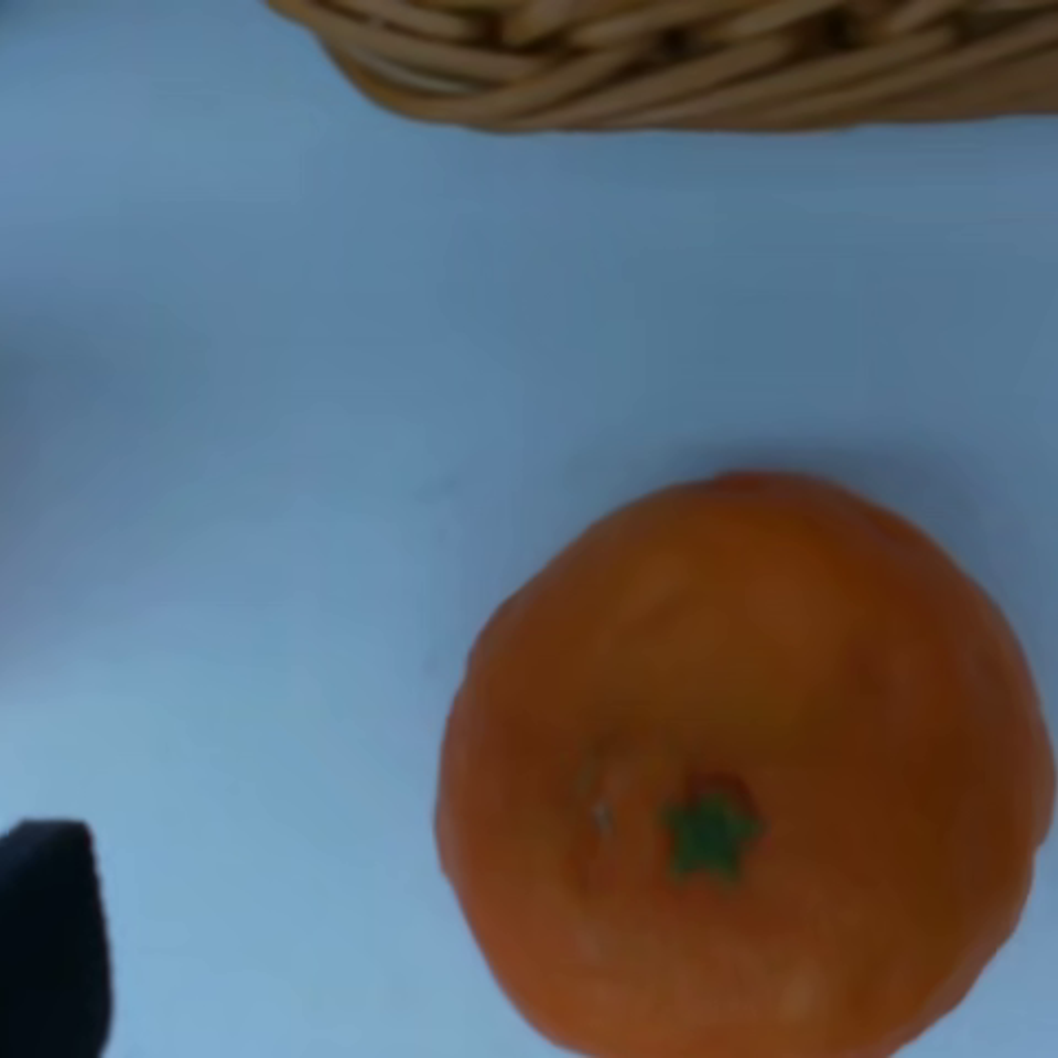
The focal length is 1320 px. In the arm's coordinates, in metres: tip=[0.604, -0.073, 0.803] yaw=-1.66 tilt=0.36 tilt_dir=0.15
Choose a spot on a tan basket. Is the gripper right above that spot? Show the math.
Tan basket: pixel (452, 67)
Spot straight below the gripper: (648, 712)
Error right in the image ≈ -0.026 m
Error up in the image ≈ 0.094 m
Image right, in the arm's axes = (cos(yaw), sin(yaw)) = (cos(-1.66), sin(-1.66)) = (-0.089, -0.996)
Image up, in the arm's axes = (-sin(yaw), cos(yaw)) = (0.996, -0.089)
Move = error right · image right + error up · image up = -0.026 · (-0.089, -0.996) + 0.094 · (0.996, -0.089) = (0.096, 0.018) m
New position = tip + move = (0.604, -0.073) + (0.096, 0.018) = (0.700, -0.055) m
Distance to move = √(0.096² + 0.018²) = 0.098 m
Lined up (within 0.02 m)? 0.098 ≥ 0.02, so no
